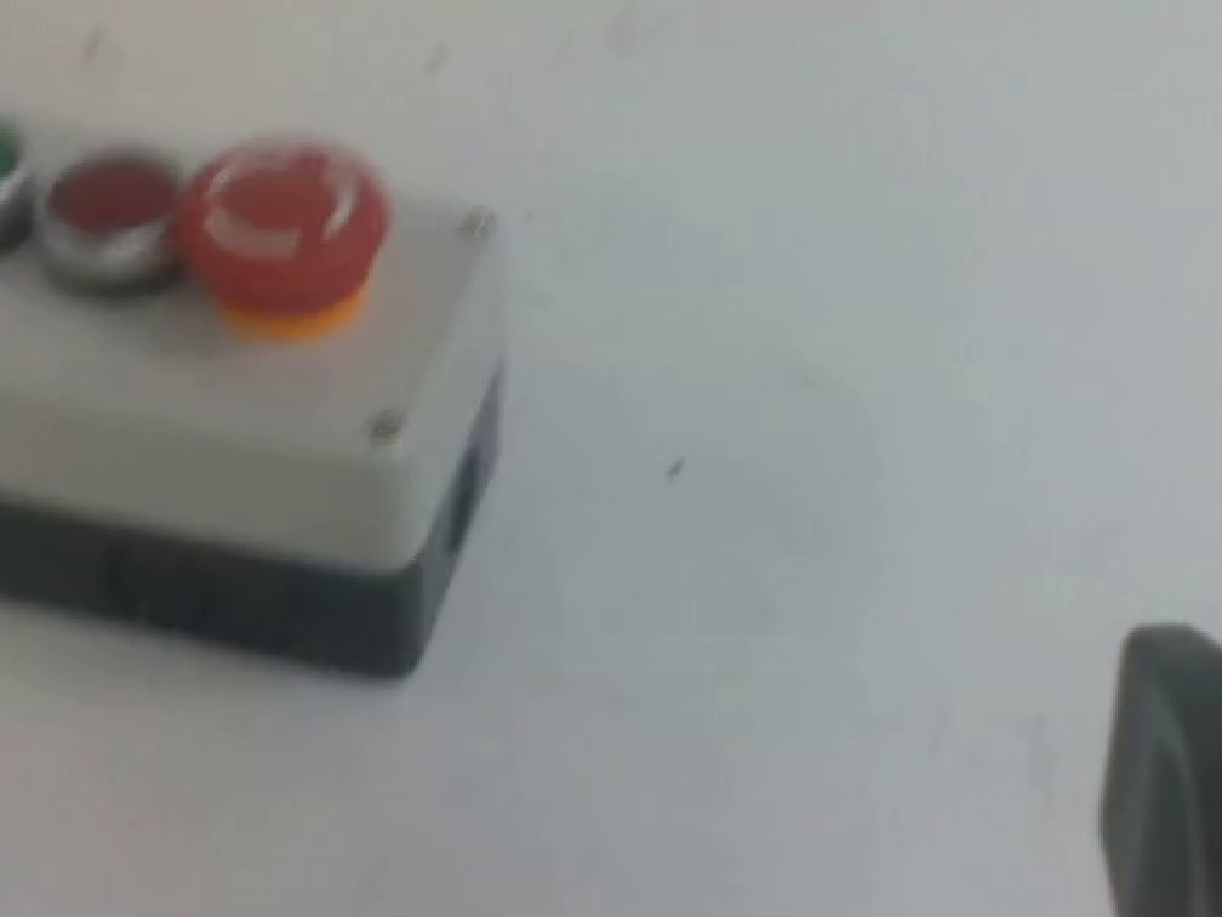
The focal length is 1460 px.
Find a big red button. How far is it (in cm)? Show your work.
Pixel: (280, 224)
Edge pixels: (178, 238), (388, 223)
Size in the image = sqrt((388 - 178)^2 + (238 - 223)^2) = 211 px
Physical size ≈ 3.8 cm
Depth = focal length * physical size / size in the image = 1460 * 3.8 / 211 = 26.3 cm
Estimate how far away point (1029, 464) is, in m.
0.37
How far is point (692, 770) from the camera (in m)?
0.30
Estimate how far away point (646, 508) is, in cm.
35.3
